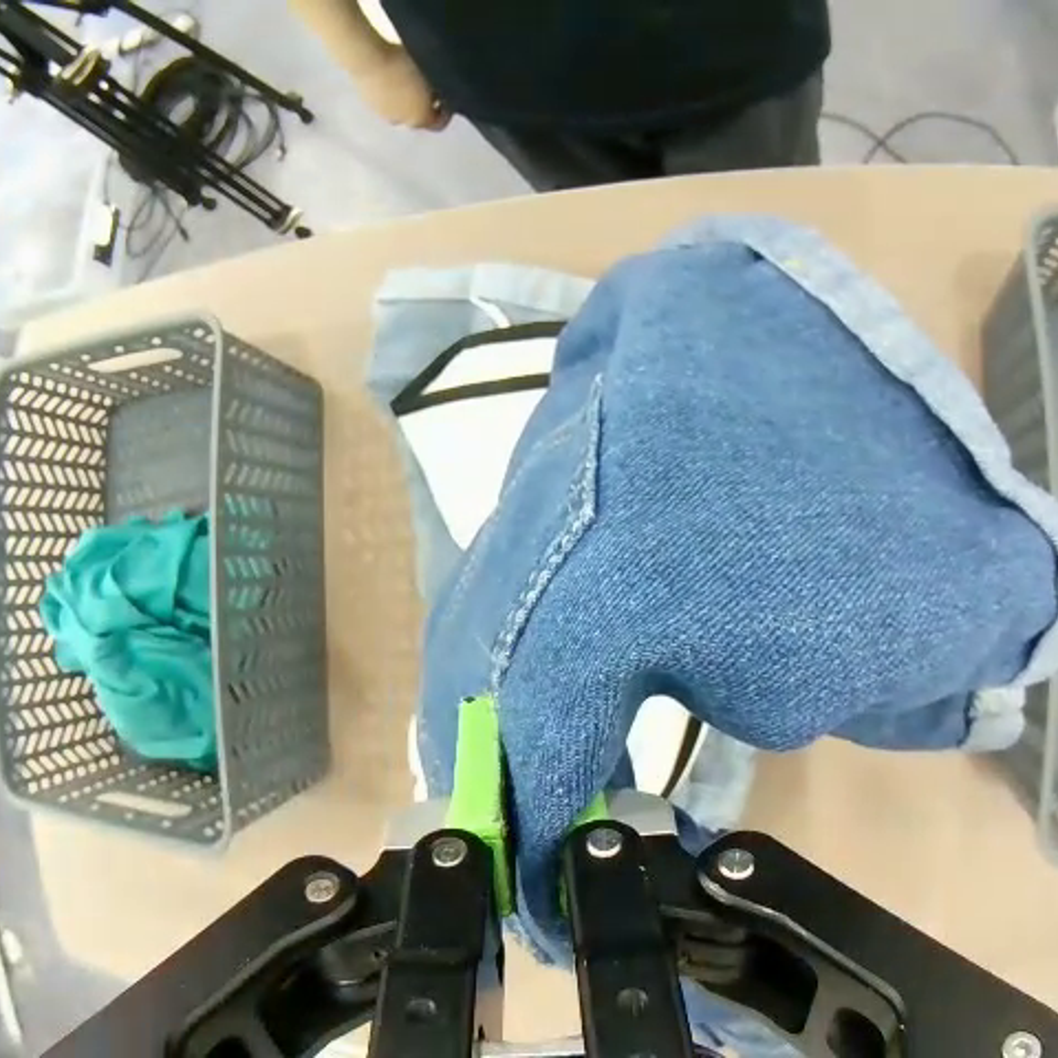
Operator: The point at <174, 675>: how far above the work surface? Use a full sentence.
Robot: Measured up from the work surface, the point at <174, 675> is at 83 mm.
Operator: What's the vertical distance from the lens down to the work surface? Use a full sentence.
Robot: The lens's height over the work surface is 466 mm.
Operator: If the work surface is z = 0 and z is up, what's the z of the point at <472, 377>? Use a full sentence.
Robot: The point at <472, 377> is 44 mm above the work surface.
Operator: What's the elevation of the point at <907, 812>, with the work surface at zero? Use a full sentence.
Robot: Relative to the work surface, the height of the point at <907, 812> is 0 mm.
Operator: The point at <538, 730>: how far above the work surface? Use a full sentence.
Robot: Relative to the work surface, the height of the point at <538, 730> is 347 mm.
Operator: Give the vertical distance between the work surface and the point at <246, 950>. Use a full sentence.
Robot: The point at <246, 950> is 390 mm above the work surface.
